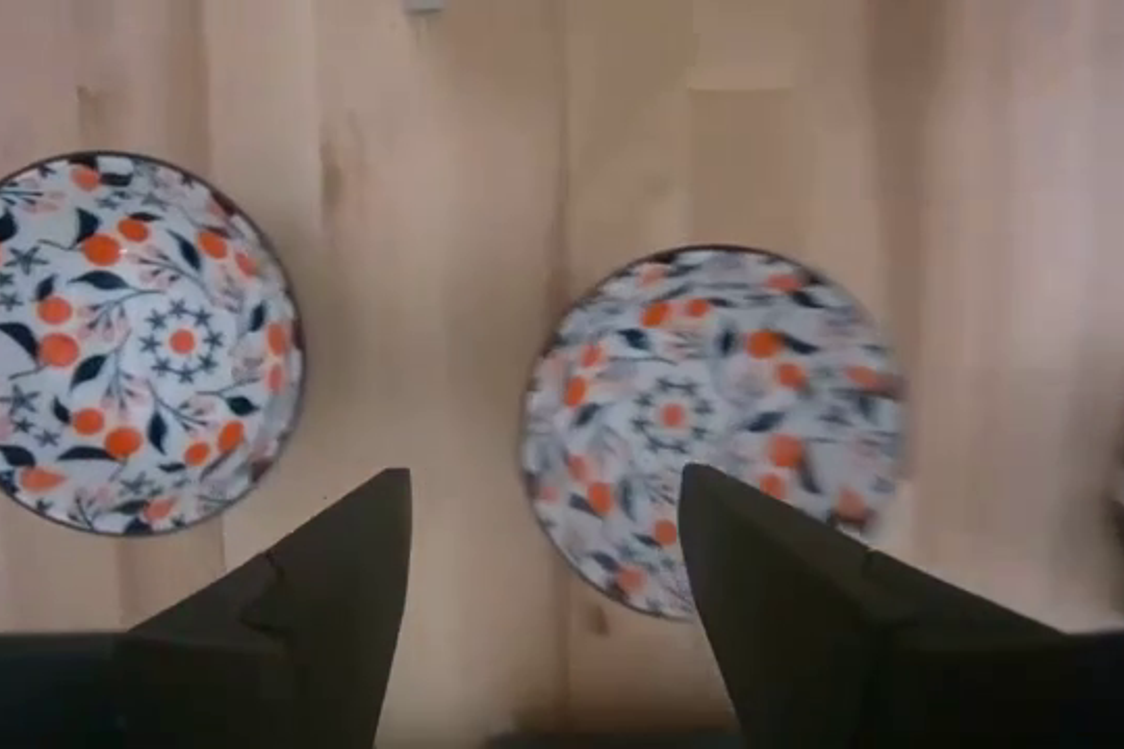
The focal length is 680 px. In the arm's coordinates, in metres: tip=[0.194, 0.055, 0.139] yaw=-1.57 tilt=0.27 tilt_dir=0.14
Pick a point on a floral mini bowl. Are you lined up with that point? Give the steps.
Floral mini bowl: at (115, 342)
Going straight down, the gripper lands at: (531, 387)
Error right in the picture ≈ -0.156 m
Error up in the picture ≈ 0.017 m
Picture right, in the arm's axes = (cos(yaw), sin(yaw)) = (cos(-1.57), sin(-1.57)) = (0.001, -1.000)
Picture up, in the arm's axes = (-sin(yaw), cos(yaw)) = (1.000, 0.001)
Move = error right × picture right + error up × picture up = -0.156 × (0.001, -1.000) + 0.017 × (1.000, 0.001) = (0.017, 0.156) m
Target = tip + move = (0.194, 0.055) + (0.017, 0.156) = (0.211, 0.211) m
Distance to move = √(0.017² + 0.156²) = 0.157 m
Lined up (within 0.02 m)? 0.157 ≥ 0.02, so no
